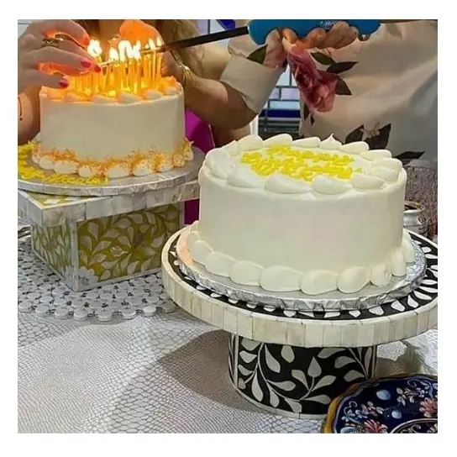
Could a parallel gripper set to 0.38 feet close around the white frosted cake at (302, 215)? Write 1 for yes and 0 for no.
0
ok so the silver tray at (301, 297) or the inlaid pedestal cake stand at (303, 339), which is the big one
inlaid pedestal cake stand
Need depth of the inlaid pedestal cake stand at (303, 339) from the camera. Use feet. Number only.
3.8
